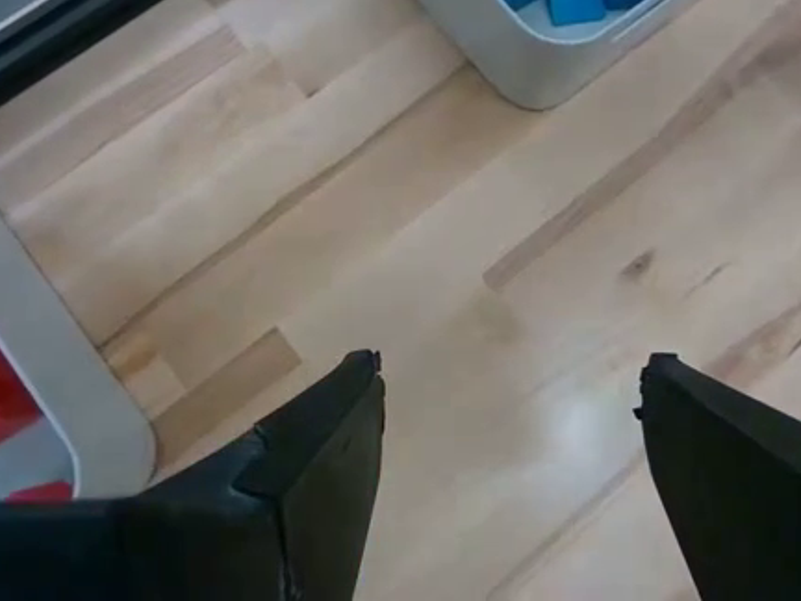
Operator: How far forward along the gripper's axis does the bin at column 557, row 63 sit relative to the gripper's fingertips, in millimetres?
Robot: 181 millimetres
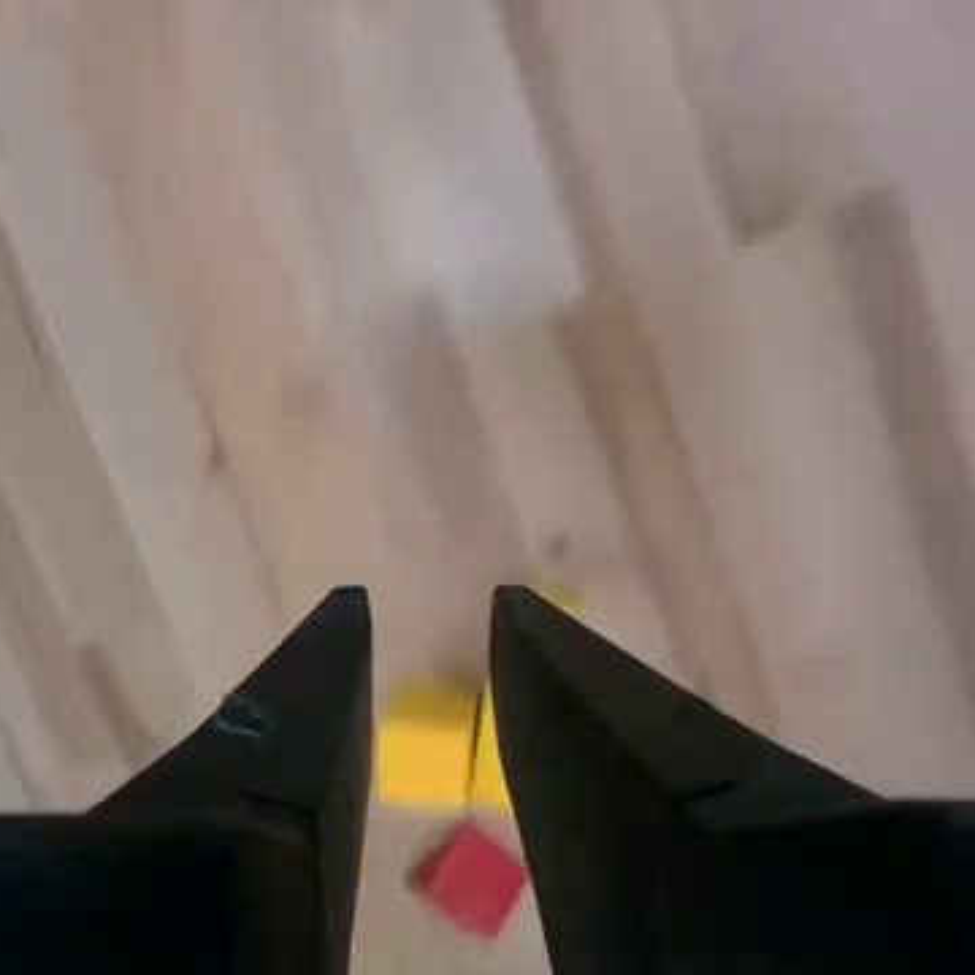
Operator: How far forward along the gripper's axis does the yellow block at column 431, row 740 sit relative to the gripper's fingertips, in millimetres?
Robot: 138 millimetres
